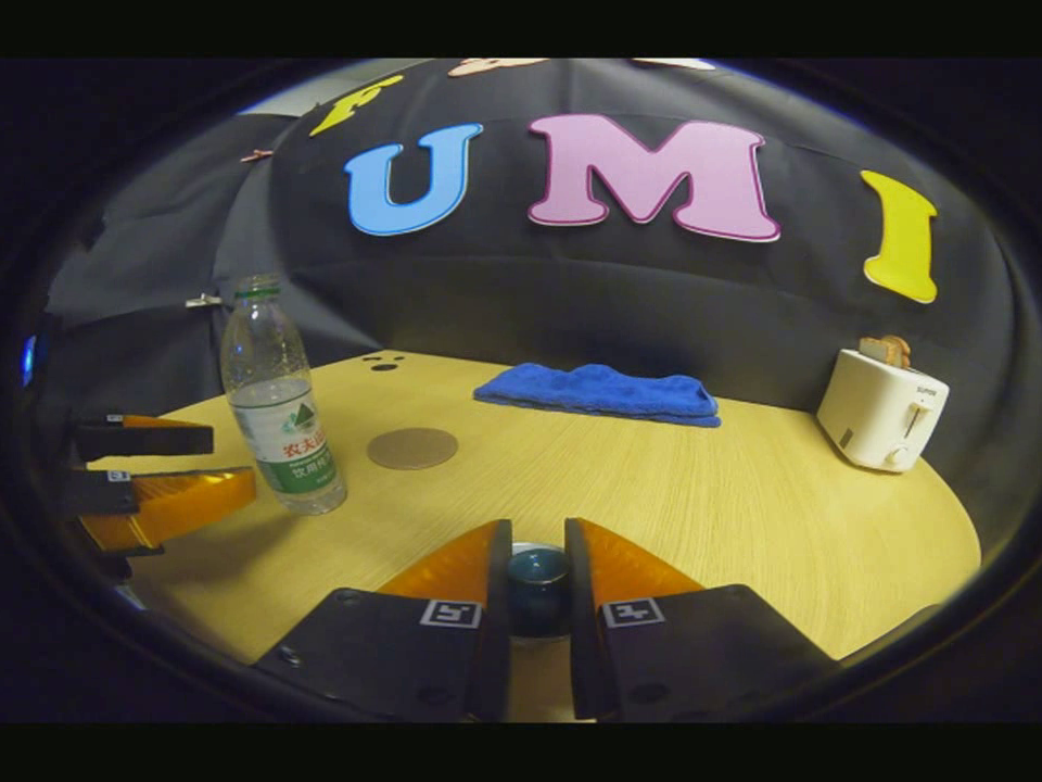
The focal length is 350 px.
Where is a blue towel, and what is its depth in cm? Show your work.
Location: (599, 393)
Edges: (491, 379), (717, 403)
Span in the image = √((717 − 491)² + (403 − 379)²) = 227 px
True span ≈ 36.7 cm
Depth = focal length × true span / span in the image = 350 × 36.7 / 227 = 56.6 cm
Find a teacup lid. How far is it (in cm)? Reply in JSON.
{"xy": [537, 576], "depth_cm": 10.2}
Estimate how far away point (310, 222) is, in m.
0.666
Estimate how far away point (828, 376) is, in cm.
44.8
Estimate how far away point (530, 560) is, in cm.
11.1
